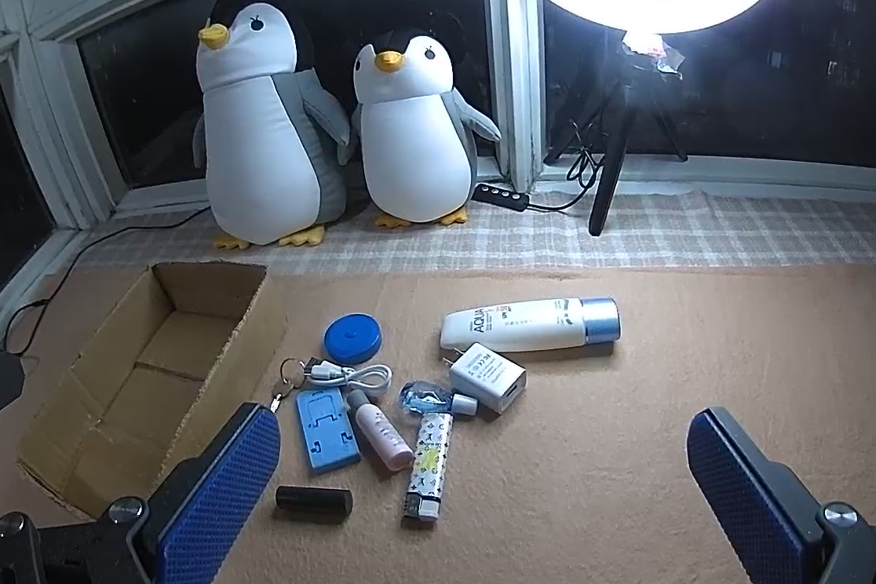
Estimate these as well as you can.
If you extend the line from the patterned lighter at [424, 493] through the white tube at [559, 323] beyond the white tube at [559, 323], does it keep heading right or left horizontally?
Right.
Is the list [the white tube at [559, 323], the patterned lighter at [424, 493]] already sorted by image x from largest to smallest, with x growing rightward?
Yes.
